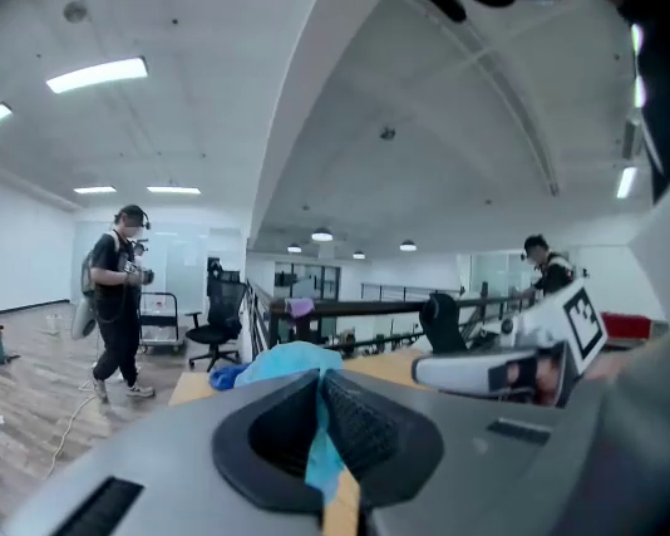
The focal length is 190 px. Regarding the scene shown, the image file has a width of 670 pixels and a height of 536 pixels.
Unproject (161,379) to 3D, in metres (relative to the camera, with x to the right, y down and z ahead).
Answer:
(-1.781, 1.159, 1.302)

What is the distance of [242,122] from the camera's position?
2.638 meters

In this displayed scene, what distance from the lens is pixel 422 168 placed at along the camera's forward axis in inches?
135.45

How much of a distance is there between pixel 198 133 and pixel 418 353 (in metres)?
4.616

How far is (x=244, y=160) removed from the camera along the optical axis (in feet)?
12.177

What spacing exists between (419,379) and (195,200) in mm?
6183

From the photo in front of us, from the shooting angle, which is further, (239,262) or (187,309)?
(239,262)

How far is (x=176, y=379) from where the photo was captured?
1.397 m

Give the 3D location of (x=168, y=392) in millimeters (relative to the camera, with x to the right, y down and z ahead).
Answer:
(-1539, 1169, 1174)

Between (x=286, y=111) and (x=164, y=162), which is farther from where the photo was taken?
(x=164, y=162)

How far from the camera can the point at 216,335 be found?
1.765 m

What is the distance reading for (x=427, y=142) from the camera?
9.048ft

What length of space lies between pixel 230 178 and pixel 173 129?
205.1 cm

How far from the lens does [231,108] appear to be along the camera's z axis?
7.493 ft

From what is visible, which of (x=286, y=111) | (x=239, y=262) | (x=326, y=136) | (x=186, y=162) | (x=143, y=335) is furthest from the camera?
(x=239, y=262)

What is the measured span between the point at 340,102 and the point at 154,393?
4.007 meters

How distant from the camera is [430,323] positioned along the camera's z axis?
3.484ft
